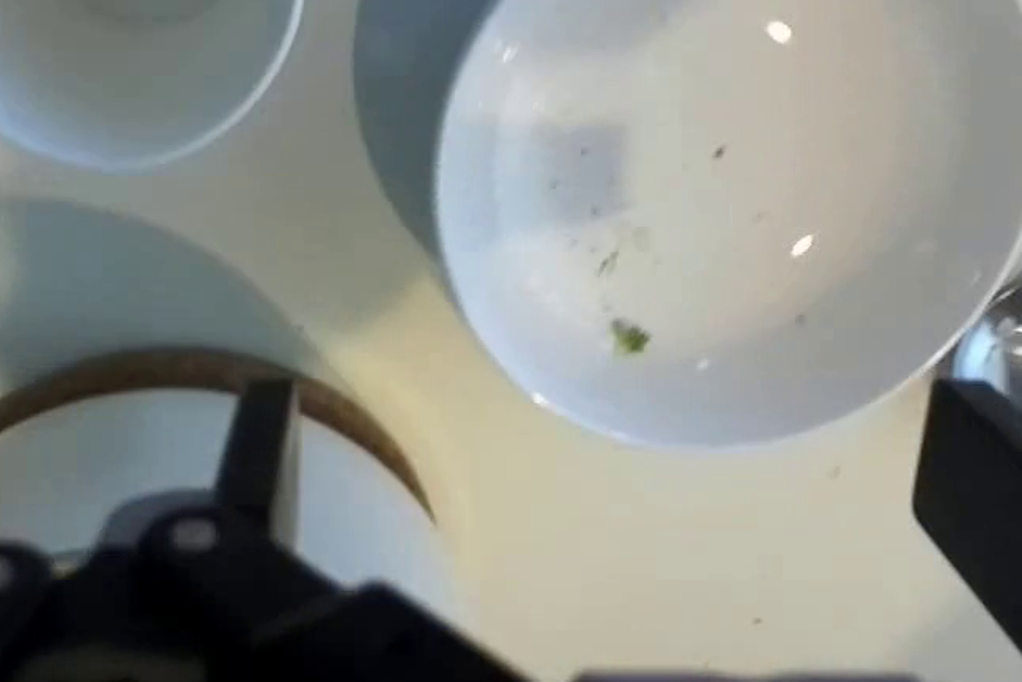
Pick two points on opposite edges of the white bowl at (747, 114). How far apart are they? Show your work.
Real span: about 17.8 cm
Edges: (460, 306), (1016, 0)
Span in pixels = sqrt((1016 - 460)^2 + (306 - 0)^2) = 635 px
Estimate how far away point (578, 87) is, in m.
0.361
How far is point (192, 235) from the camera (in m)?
0.371
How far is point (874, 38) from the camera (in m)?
0.360
